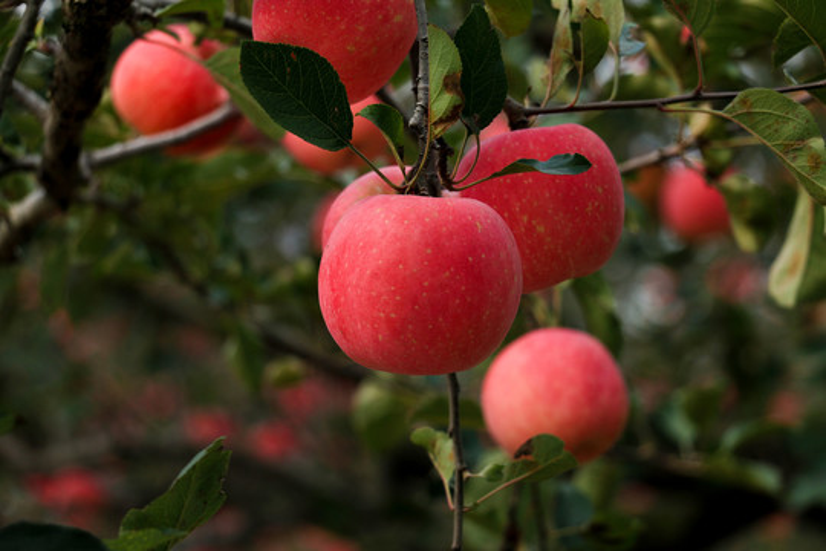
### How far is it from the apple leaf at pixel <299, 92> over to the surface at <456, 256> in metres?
I'd say 0.093 metres.

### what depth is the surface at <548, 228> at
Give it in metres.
It's 0.485 metres away.

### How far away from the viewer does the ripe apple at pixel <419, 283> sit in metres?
Close to 0.432 metres.

